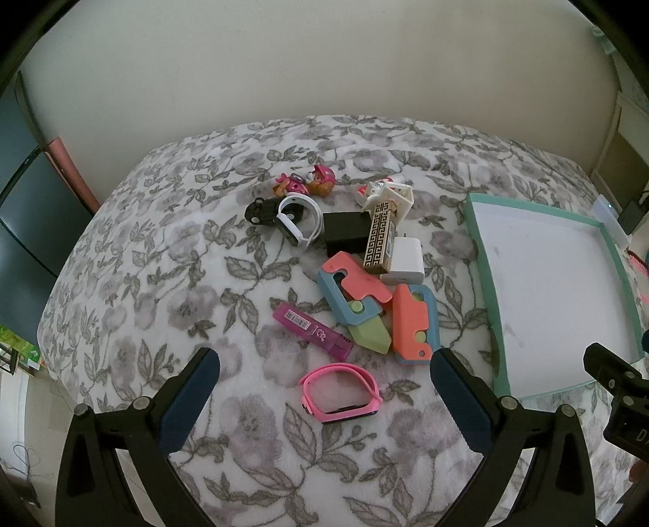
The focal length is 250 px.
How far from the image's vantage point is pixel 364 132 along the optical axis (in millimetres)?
406

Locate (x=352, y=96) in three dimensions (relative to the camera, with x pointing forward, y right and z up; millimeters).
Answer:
(444, 65, 405)

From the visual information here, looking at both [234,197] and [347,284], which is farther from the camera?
[234,197]

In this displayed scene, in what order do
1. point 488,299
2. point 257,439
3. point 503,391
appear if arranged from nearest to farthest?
point 503,391 < point 257,439 < point 488,299

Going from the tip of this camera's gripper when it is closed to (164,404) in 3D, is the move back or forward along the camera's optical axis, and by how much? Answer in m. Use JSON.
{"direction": "back", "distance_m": 0.068}

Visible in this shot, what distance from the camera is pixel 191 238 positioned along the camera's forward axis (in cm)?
32.0

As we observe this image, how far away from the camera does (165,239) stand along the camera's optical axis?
1.085 feet

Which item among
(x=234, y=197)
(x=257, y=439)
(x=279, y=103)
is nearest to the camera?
(x=257, y=439)

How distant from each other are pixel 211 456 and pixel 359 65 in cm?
67.6

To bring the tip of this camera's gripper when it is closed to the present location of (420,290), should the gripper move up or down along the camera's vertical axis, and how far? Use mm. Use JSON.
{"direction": "up", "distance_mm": 24}

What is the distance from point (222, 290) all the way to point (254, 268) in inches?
1.79

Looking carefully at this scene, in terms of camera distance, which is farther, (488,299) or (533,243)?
(533,243)

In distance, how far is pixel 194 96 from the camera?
0.480m

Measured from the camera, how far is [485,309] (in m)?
0.210

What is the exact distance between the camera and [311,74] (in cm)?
41.8

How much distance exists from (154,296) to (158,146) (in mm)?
676

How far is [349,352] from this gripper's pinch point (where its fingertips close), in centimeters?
8.4

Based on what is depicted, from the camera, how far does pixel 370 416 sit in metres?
0.180

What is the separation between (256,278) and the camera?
10.51 inches

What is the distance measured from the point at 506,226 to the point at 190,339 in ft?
1.318

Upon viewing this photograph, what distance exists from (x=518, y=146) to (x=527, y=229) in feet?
0.918

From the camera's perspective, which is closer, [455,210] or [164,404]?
[164,404]

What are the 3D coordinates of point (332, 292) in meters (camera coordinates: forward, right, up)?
(0.225, 0.008, -0.012)

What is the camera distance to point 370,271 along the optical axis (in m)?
0.222

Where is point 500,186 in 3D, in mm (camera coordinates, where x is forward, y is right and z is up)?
(293, 272, 141)

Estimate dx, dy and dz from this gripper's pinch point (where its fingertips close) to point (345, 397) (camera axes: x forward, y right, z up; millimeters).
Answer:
(61, 19, -65)

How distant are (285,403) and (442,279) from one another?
0.191m
